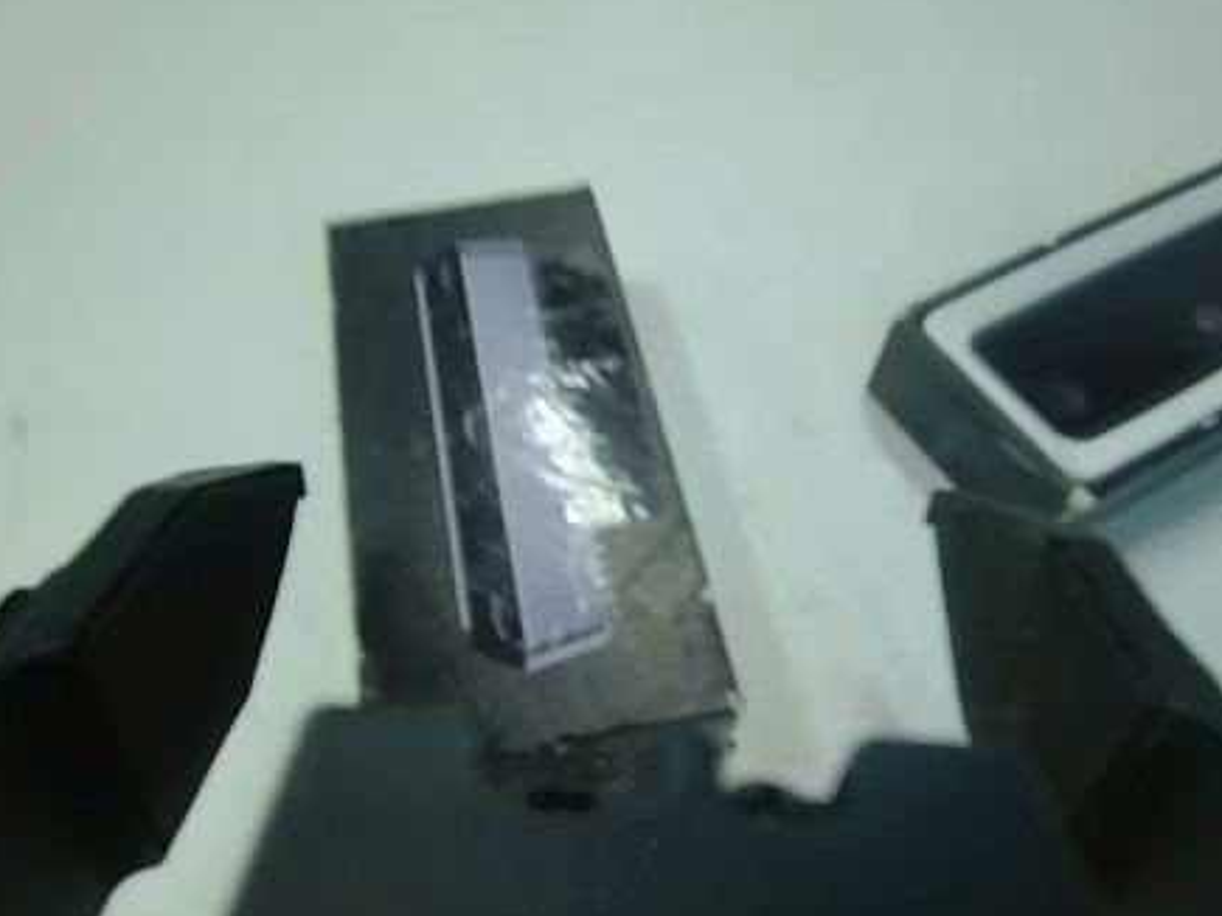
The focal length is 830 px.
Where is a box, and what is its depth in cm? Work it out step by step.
Location: (535, 597)
Edge pixels: (349, 498), (666, 455)
Size in pixels = sqrt((666 - 349)**2 + (498 - 455)**2) = 320 px
Physical size ~ 5.3 cm
Distance = focal length * physical size / size in pixels = 830 * 5.3 / 320 = 13.7 cm
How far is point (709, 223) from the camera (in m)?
0.20
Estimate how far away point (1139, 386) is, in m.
0.15
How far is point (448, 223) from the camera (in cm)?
16.4
